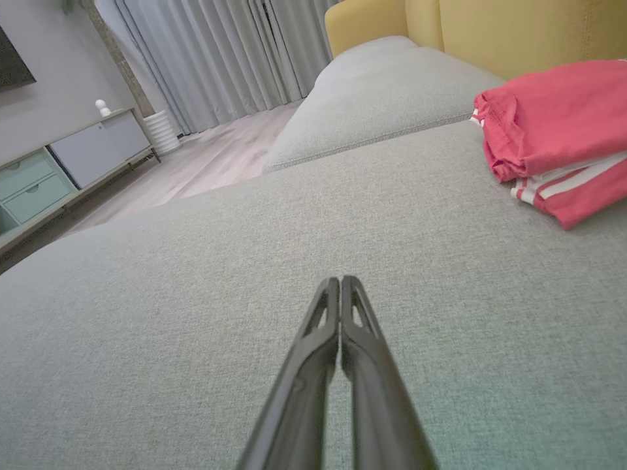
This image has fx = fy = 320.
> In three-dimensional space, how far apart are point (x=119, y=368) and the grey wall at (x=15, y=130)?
approximately 2885 mm
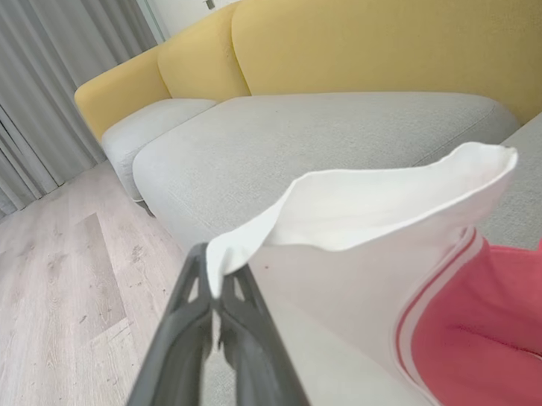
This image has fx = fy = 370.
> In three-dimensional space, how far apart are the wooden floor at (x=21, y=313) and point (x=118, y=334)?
approximately 657 mm
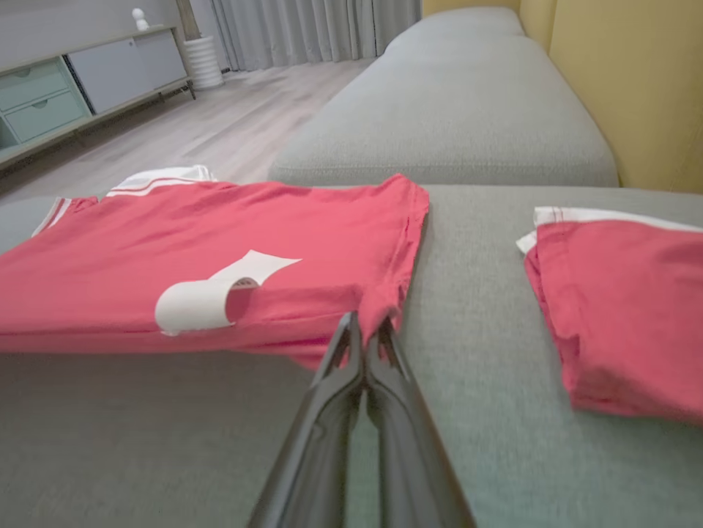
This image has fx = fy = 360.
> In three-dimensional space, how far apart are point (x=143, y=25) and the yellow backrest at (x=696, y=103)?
approximately 3285 mm
